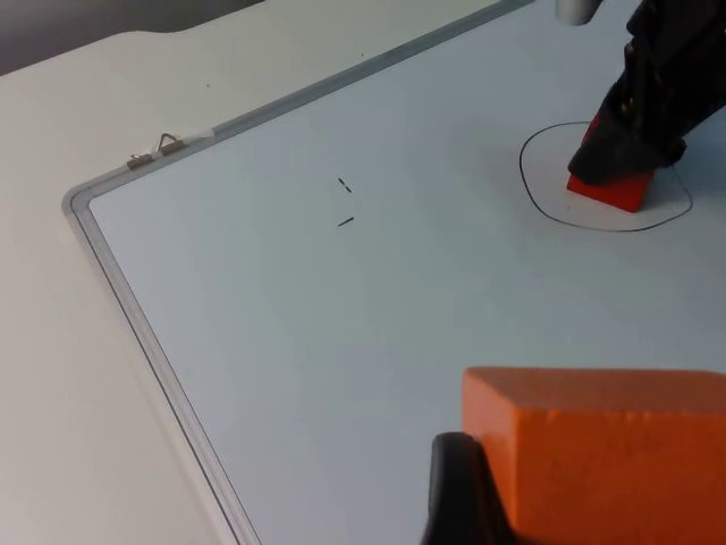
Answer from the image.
**Question:** At what distance from the camera does the spot at pixel <290, 130> appear, in centimeters? Round it. Digits only.
**Answer:** 55

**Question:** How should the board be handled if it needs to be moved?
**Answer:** Lift it by its frame and keep it level

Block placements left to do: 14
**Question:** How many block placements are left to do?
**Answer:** There are 14 block placements left to do.

**Question:** does the spot at pixel <335, 421> sit further than 80 cm away from the lens
**Answer:** nope

**Question:** How far from the orange cube near <602, 454> is the spot at pixel <335, 421>, in centimeters? Round it. Digits only.
**Answer:** 32

**Question:** Find the distance between the orange cube near <602, 454> and the camera. In centimeters, please. Round it. Digits only.
**Answer:** 9

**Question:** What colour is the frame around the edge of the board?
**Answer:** Grey

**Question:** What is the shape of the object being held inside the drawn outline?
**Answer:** A block or cube

